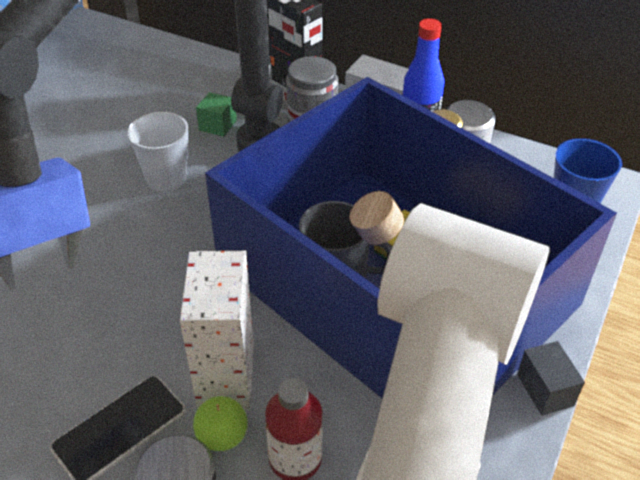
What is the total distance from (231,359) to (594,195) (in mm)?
579

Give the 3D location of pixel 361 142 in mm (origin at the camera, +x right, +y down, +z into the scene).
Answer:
(63, -147, 1176)

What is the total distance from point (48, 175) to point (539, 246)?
1.607 ft

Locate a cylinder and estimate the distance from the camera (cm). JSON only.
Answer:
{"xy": [376, 218], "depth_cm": 95.1}

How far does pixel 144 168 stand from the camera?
1.165m

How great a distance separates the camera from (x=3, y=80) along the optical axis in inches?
27.33

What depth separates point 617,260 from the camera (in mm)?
1099

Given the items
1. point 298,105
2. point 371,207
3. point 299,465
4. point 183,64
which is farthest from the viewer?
point 183,64

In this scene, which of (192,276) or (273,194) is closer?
(192,276)

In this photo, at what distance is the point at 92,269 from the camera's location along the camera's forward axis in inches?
42.56

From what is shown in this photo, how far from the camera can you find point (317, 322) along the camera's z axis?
956 millimetres

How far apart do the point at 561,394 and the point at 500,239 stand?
0.426 m

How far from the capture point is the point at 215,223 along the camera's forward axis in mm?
1021

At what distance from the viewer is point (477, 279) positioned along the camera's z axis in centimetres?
52.5

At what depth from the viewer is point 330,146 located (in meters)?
1.121

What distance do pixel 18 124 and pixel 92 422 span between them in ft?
1.193

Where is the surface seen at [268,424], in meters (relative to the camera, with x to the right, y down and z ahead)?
(-0.053, 0.191, 0.803)

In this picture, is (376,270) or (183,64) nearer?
(376,270)
